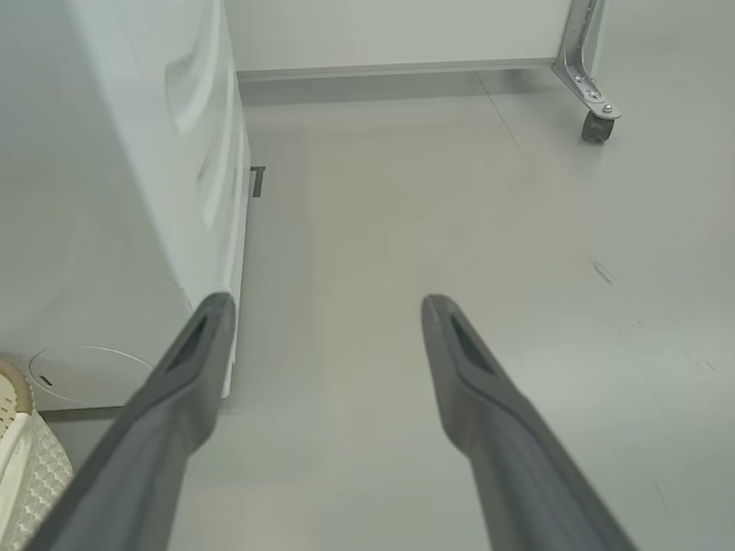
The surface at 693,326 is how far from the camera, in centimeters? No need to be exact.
57 centimeters, roughly.
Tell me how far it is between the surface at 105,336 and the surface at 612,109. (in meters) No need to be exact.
0.85 meters
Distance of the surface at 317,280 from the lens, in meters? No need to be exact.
Estimated at 0.61 meters.
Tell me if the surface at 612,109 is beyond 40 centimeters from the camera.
Yep.
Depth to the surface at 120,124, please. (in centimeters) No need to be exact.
The depth is 25 centimeters.
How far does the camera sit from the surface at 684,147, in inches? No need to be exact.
Roughly 33 inches from the viewpoint.
